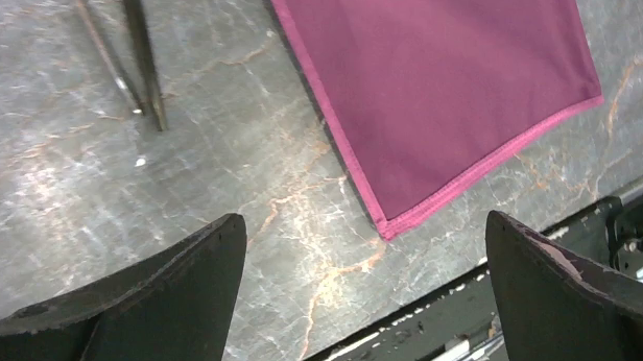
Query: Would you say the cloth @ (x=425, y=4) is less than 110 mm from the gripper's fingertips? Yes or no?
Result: No
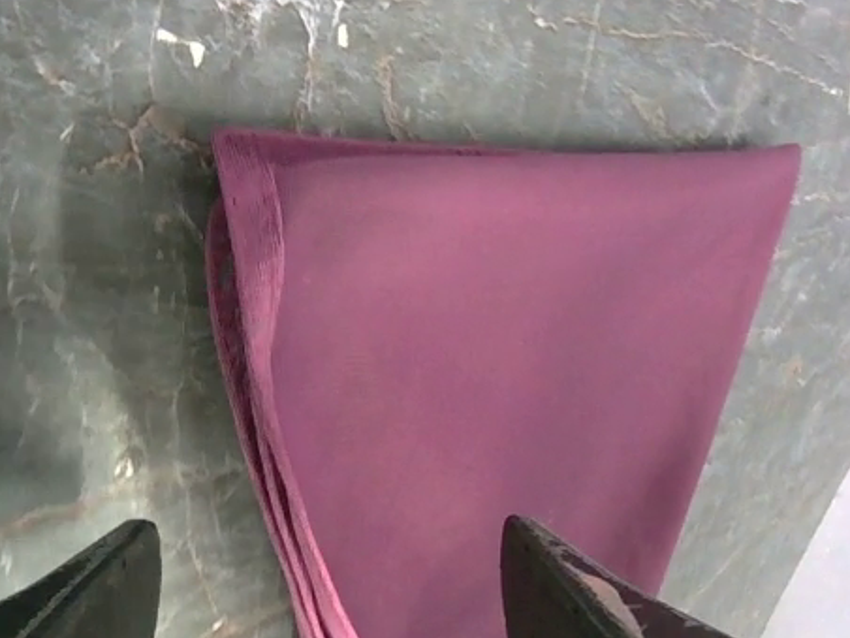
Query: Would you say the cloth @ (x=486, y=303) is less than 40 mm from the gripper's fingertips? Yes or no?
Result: No
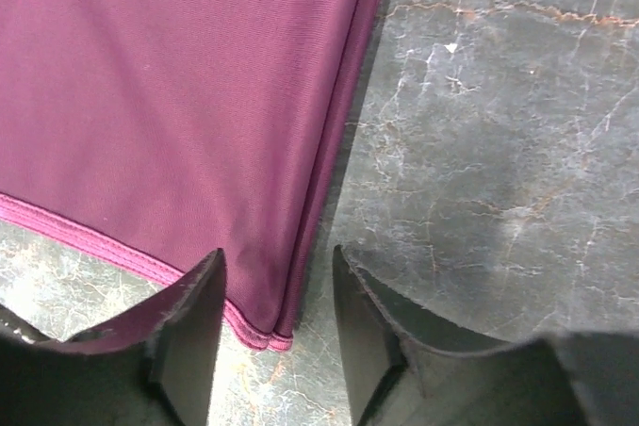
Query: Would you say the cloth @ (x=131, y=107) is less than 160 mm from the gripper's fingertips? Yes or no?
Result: Yes
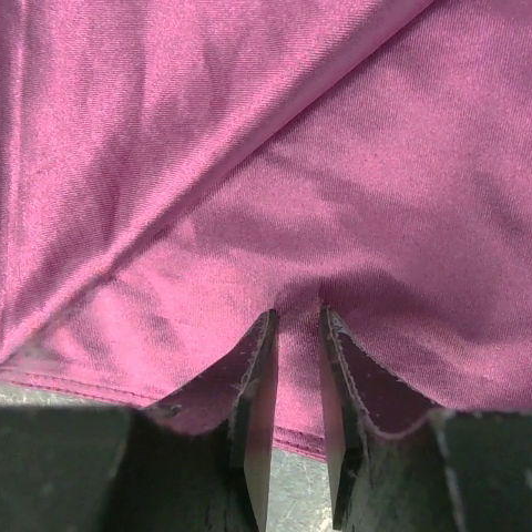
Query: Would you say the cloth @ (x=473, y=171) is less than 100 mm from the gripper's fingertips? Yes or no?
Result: Yes
